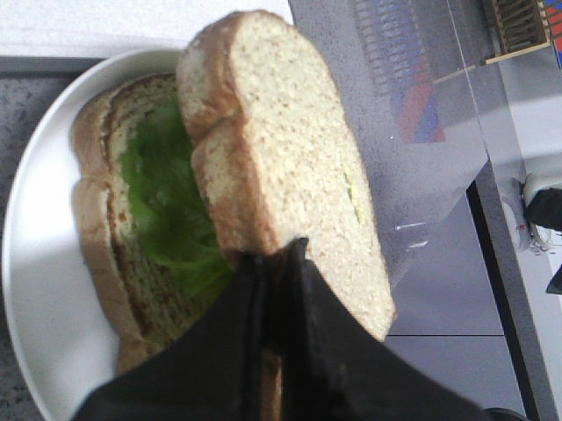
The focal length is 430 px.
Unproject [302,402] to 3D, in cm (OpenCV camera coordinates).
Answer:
(0.4, 3.9, 8.0)

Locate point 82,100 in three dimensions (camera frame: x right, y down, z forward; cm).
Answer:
(-7.1, -3.3, 15.6)

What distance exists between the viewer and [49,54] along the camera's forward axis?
0.157 metres

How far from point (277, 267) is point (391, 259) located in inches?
11.29

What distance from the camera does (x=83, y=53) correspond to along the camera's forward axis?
168 mm

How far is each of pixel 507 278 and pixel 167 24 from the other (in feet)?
3.120

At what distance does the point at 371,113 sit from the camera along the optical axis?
0.414 m

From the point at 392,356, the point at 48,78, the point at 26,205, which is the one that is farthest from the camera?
the point at 48,78

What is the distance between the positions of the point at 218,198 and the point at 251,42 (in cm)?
4.9

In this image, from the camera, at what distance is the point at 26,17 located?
15.3 cm

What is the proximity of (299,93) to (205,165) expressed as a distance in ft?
0.153

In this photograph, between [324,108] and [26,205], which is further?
[324,108]

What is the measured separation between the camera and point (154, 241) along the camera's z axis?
15.7cm

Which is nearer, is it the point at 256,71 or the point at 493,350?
the point at 256,71

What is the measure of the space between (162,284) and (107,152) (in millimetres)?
51

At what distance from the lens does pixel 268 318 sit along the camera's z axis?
0.113 meters

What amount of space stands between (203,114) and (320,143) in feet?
0.161

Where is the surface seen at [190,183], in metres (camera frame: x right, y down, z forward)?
(-0.036, -0.003, 0.169)

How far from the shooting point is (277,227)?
121 millimetres

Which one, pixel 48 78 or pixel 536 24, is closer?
pixel 48 78

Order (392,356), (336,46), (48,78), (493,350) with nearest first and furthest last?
(392,356)
(48,78)
(336,46)
(493,350)

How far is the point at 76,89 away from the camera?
14.7 cm

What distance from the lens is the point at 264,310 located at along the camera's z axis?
10.5 centimetres
